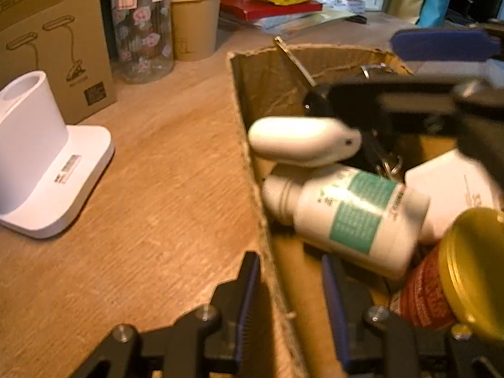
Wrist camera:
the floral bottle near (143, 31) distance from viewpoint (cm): 21.0
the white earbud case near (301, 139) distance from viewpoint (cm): 11.5
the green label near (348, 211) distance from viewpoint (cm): 11.4
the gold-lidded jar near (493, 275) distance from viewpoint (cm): 7.3
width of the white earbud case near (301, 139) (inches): 0.9
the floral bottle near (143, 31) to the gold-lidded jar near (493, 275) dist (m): 0.312
